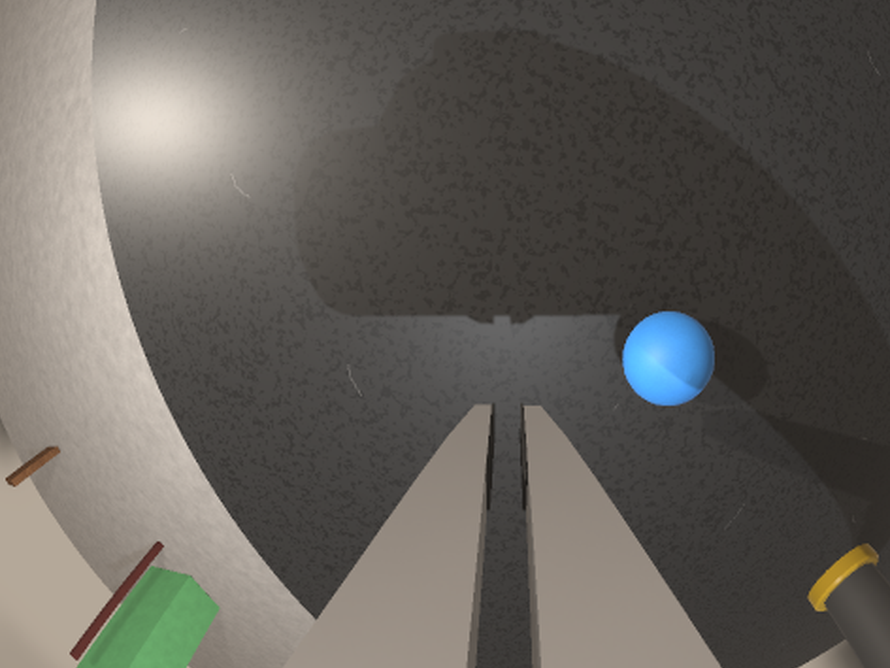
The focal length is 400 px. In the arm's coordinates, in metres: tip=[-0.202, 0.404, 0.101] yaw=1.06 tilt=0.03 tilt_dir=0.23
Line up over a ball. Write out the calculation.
Ball: at (668, 359)
Going straight down, the gripper lands at: (504, 340)
Error right in the image ≈ 0.061 m
Error up in the image ≈ 0.004 m
Image right, in the arm's axes = (cos(yaw), sin(yaw)) = (cos(1.06), sin(1.06)) = (0.489, 0.872)
Image up, in the arm's axes = (-sin(yaw), cos(yaw)) = (-0.872, 0.489)
Move = error right × image right + error up × image up = 0.061 × (0.489, 0.872) + 0.004 × (-0.872, 0.489) = (0.026, 0.055) m
Target = tip + move = (-0.202, 0.404) + (0.026, 0.055) = (-0.176, 0.459) m
Length of the move = √(0.026² + 0.055²) = 0.061 m
Lined up already (within 0.02 m)? 0.061 ≥ 0.02, so no
